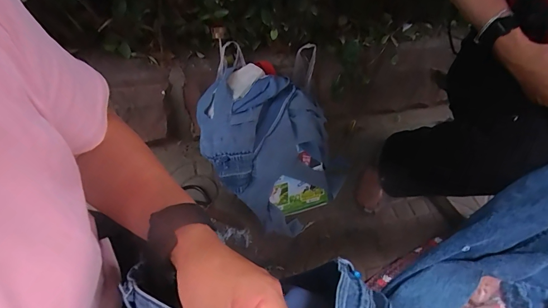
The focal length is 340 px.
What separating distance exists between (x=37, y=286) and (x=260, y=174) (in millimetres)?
621

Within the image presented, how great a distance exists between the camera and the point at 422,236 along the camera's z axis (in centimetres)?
85.7

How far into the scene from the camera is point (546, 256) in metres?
0.42

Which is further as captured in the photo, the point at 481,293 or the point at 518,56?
the point at 481,293

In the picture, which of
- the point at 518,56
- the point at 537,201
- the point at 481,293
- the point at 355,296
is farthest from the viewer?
the point at 481,293

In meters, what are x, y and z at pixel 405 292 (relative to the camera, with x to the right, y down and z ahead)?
(0.178, 0.188, 0.465)

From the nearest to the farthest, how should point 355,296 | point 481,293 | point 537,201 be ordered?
point 355,296 < point 537,201 < point 481,293

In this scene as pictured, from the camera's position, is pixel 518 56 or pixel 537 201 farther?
pixel 518 56

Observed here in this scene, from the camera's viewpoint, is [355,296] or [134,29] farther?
[134,29]

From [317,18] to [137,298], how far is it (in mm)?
758

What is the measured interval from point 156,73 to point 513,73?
2.351 ft

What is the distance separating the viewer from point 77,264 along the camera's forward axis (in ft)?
0.81

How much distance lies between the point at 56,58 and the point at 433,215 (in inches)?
36.67

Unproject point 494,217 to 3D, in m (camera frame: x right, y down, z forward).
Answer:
(0.283, 0.082, 0.440)

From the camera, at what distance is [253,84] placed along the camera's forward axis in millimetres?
801

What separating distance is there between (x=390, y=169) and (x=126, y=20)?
733 mm

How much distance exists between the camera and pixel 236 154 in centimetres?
78.8

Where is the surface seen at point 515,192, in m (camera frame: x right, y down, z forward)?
(0.315, 0.050, 0.446)

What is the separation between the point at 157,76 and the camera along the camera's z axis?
32.60 inches

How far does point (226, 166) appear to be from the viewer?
812mm

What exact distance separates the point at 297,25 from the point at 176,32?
32.8 cm

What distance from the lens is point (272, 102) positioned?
2.632 feet

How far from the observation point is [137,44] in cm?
83.2
